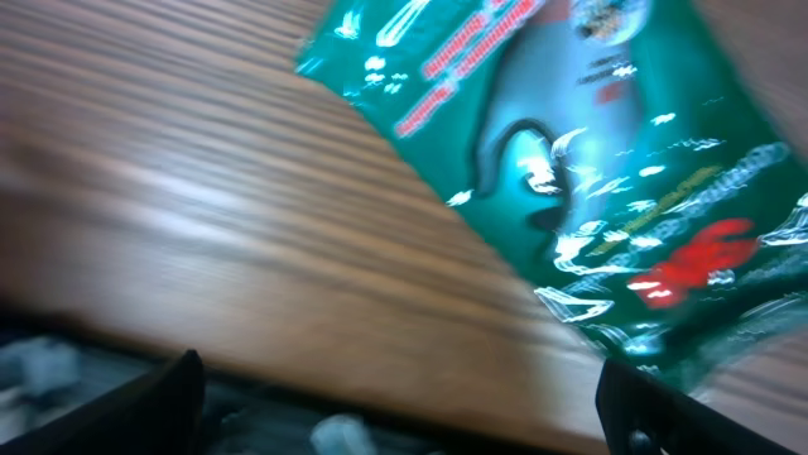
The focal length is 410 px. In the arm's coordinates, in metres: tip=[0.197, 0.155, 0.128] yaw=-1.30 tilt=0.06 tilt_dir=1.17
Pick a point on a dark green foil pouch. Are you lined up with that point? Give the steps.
Dark green foil pouch: pixel (562, 108)
Where the gripper would land: (414, 191)
Gap right in the image ≈ 0.067 m
Gap up in the image ≈ 0.048 m
Image right, in the arm's axes = (cos(yaw), sin(yaw)) = (cos(-1.30), sin(-1.30)) = (0.267, -0.964)
Image up, in the arm's axes = (-sin(yaw), cos(yaw)) = (0.964, 0.267)
Move = gap right × image right + gap up × image up = 0.067 × (0.267, -0.964) + 0.048 × (0.964, 0.267) = (0.064, -0.052) m
Target = tip + move = (0.197, 0.155) + (0.064, -0.052) = (0.261, 0.103) m
Length of the move = √(0.064² + (-0.052)²) = 0.082 m
Lined up (within 0.02 m)? 0.082 ≥ 0.02, so no
